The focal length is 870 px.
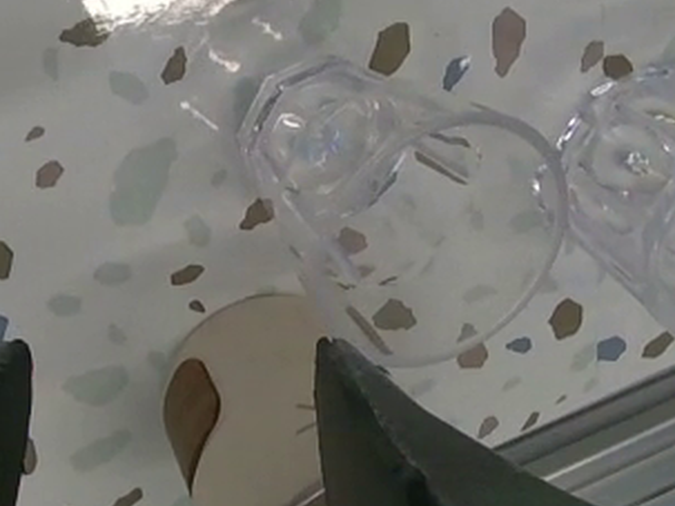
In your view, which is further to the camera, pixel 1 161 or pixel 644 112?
pixel 644 112

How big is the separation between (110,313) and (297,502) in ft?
0.284

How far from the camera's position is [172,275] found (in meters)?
0.255

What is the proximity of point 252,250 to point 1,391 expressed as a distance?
0.147 metres

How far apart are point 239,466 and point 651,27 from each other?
190 mm

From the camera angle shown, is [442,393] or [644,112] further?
[442,393]

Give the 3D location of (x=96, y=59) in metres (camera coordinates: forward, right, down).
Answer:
(0.213, -0.061, -0.049)

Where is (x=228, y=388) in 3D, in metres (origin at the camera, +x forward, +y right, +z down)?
(0.244, -0.031, 0.038)

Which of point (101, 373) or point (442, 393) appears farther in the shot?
point (442, 393)

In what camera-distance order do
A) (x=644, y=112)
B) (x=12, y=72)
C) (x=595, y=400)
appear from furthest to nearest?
(x=595, y=400) → (x=644, y=112) → (x=12, y=72)

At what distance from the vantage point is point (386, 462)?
9.4 cm

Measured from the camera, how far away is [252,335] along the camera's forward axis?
0.257 metres

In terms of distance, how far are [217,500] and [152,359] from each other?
2.31 inches

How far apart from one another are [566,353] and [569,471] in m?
0.063

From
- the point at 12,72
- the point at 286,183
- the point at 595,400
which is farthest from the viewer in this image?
the point at 595,400

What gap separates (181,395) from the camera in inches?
10.11

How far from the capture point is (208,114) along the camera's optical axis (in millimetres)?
235

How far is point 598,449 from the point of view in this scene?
38.5cm

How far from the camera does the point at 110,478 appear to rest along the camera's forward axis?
11.15 inches

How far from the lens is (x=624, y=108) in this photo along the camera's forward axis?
284 mm

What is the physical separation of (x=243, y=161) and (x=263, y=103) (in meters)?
0.018

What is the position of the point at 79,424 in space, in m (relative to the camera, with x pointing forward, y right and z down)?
(0.267, -0.081, 0.054)

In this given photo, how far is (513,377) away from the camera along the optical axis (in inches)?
13.52
